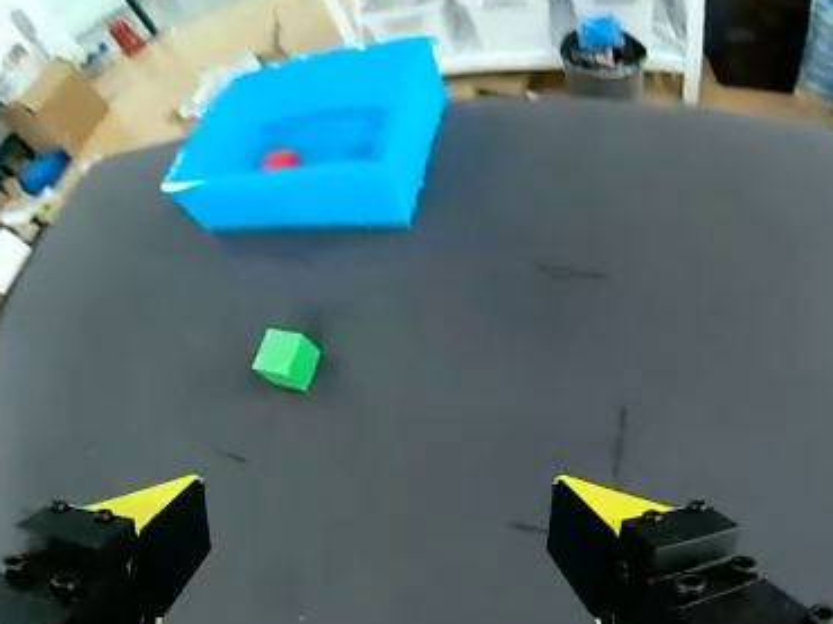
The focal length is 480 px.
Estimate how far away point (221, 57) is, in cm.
231.1
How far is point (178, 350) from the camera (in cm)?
37.5
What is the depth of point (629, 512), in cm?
8.4
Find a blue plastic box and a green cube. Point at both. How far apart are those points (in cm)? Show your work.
Blue plastic box: at (352, 109), depth ≈ 44.4 cm
Green cube: at (287, 357), depth ≈ 29.9 cm
Gap across the image ≈ 23.6 cm
Depth gap = 44.4 − 29.9 = 14.5 cm
Straight-line distance = √(gap across the image² + depth gap²) = √(23.6² + 14.5²) = 27.7 cm
